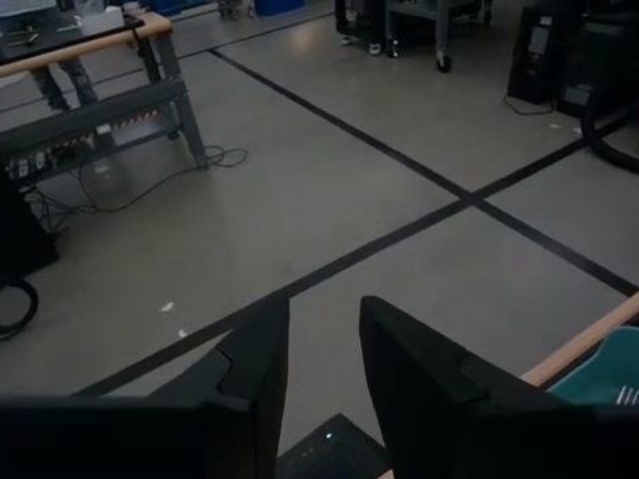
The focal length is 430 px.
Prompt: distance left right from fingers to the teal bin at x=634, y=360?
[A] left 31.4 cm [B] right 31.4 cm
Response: [B]

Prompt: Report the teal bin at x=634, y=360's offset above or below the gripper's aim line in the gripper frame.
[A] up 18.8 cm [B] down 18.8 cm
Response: [B]

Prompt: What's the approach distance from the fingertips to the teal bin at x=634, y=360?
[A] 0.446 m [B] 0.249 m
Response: [B]

